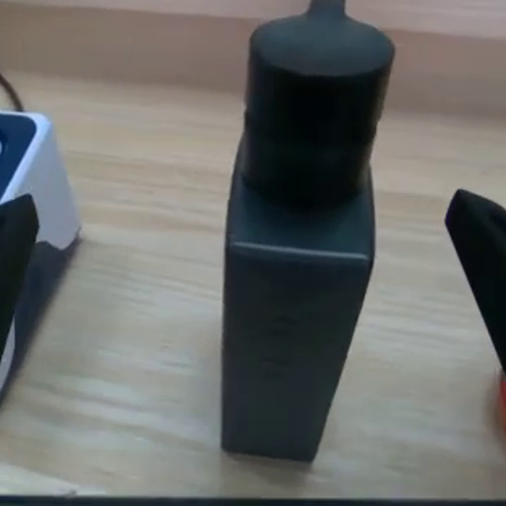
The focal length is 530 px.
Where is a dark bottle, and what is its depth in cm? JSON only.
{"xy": [304, 265], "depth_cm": 12.3}
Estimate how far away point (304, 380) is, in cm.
15.7
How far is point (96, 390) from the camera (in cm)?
21.6
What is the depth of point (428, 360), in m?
0.222
